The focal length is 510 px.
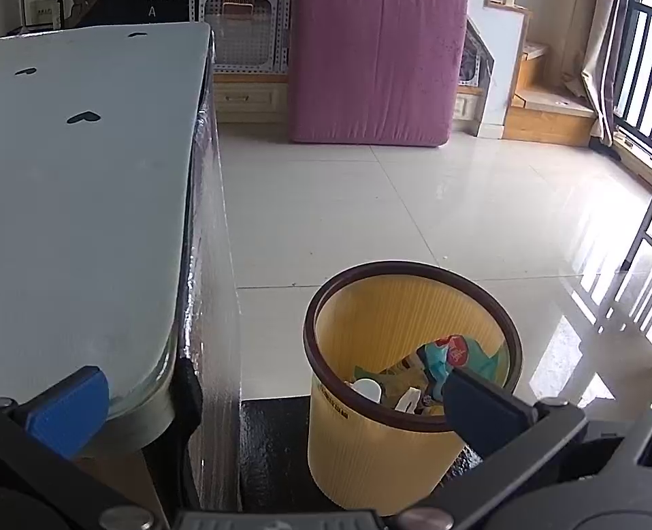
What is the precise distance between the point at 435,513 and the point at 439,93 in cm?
219.7

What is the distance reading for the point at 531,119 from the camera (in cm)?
241.2

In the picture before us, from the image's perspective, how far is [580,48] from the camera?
2500mm

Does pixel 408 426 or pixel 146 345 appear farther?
pixel 408 426

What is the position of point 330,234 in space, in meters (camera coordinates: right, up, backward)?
(0.014, 0.097, -1.600)

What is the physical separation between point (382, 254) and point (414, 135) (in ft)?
2.754

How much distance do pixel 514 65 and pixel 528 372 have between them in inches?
65.96

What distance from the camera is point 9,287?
0.601 feet

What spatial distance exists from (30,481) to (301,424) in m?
0.706

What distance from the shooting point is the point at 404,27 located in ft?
6.162

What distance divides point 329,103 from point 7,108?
174.9 cm

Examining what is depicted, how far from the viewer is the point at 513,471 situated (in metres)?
0.075

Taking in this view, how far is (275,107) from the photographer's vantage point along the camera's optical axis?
7.231 ft

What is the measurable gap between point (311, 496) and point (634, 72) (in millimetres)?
2831

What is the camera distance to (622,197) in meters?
2.122

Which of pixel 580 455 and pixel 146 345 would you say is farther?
pixel 146 345

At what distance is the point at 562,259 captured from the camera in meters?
1.633

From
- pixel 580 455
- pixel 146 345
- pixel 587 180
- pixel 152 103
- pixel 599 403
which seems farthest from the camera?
pixel 587 180

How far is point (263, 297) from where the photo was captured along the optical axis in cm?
133.1

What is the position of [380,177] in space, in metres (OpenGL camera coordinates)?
(0.213, 0.337, -1.949)

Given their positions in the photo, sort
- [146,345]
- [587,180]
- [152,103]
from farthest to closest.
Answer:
[587,180] > [152,103] > [146,345]

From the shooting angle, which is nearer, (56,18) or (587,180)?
(56,18)

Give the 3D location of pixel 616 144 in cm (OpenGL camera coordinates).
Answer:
(166.6, 66.3, -248.2)
